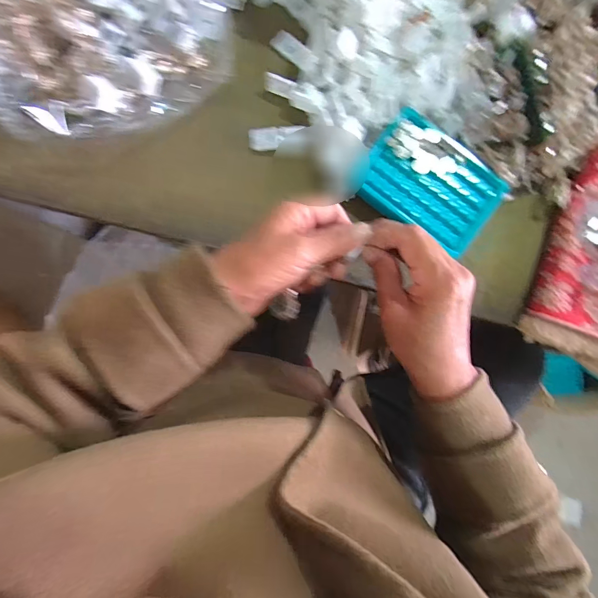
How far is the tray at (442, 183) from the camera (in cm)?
35.3
